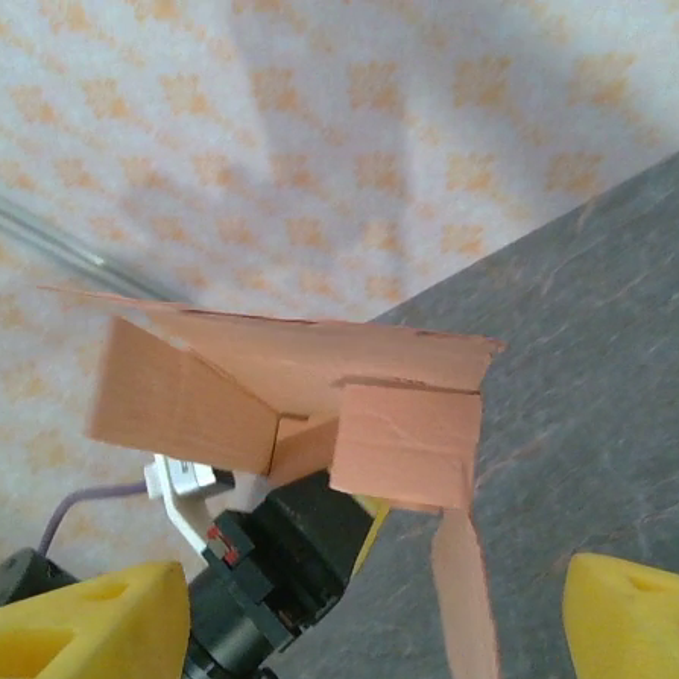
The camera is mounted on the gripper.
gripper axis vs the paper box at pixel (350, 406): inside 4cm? Yes.
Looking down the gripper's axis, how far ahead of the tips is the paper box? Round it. Approx. 10cm.
